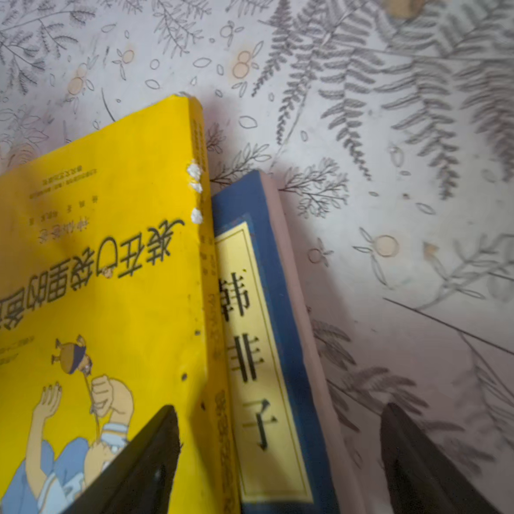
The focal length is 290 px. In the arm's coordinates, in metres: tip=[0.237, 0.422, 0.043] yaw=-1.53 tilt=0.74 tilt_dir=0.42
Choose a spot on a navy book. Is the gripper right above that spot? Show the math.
Navy book: at (264, 345)
Spot straight below the gripper: (281, 420)
Error right in the image ≈ -0.006 m
Error up in the image ≈ 0.022 m
Image right, in the arm's axes = (cos(yaw), sin(yaw)) = (cos(-1.53), sin(-1.53)) = (0.041, -0.999)
Image up, in the arm's axes = (-sin(yaw), cos(yaw)) = (0.999, 0.041)
Move = error right * image right + error up * image up = -0.006 * (0.041, -0.999) + 0.022 * (0.999, 0.041) = (0.022, 0.007) m
Goal = tip + move = (0.237, 0.422) + (0.022, 0.007) = (0.259, 0.429) m
Length of the move = sqrt(0.022^2 + 0.007^2) = 0.023 m
Lined up (within 0.02 m)? 0.023 >= 0.02, so no
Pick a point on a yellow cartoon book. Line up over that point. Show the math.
Yellow cartoon book: at (92, 281)
Spot straight below the gripper: (281, 420)
Error right in the image ≈ -0.084 m
Error up in the image ≈ 0.047 m
Image right, in the arm's axes = (cos(yaw), sin(yaw)) = (cos(-1.53), sin(-1.53)) = (0.041, -0.999)
Image up, in the arm's axes = (-sin(yaw), cos(yaw)) = (0.999, 0.041)
Move = error right * image right + error up * image up = -0.084 * (0.041, -0.999) + 0.047 * (0.999, 0.041) = (0.044, 0.086) m
Goal = tip + move = (0.237, 0.422) + (0.044, 0.086) = (0.281, 0.508) m
Length of the move = sqrt(0.044^2 + 0.086^2) = 0.097 m
Lined up already (within 0.02 m)? 0.097 >= 0.02, so no
